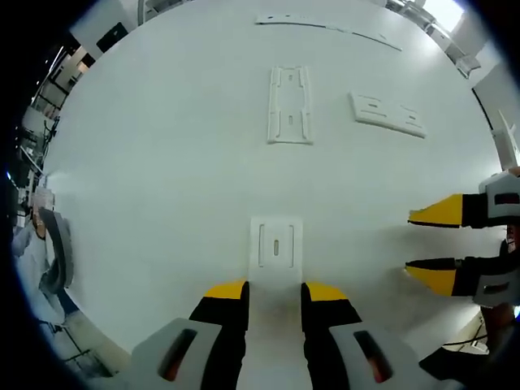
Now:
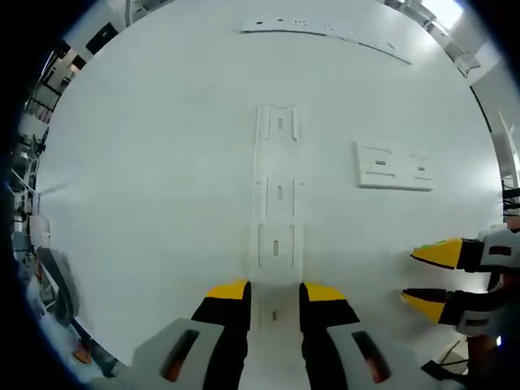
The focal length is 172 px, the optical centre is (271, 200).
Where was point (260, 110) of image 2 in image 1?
[273, 69]
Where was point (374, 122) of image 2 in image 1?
[365, 81]
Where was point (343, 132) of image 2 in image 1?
[339, 84]
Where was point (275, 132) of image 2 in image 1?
[286, 81]
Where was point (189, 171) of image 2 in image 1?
[214, 108]
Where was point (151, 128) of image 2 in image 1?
[179, 85]
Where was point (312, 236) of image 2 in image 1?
[321, 152]
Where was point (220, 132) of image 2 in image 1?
[242, 82]
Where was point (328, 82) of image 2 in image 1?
[326, 55]
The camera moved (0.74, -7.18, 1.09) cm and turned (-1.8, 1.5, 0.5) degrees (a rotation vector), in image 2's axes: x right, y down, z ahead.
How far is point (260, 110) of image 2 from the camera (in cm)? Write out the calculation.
Same point in image 1: (273, 69)
Lens distortion: too large to triangulate
Depth ≈ 13.5 cm
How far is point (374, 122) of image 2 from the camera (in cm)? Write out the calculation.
Same point in image 1: (365, 81)
Lens distortion: too large to triangulate
Depth ≈ 13.2 cm
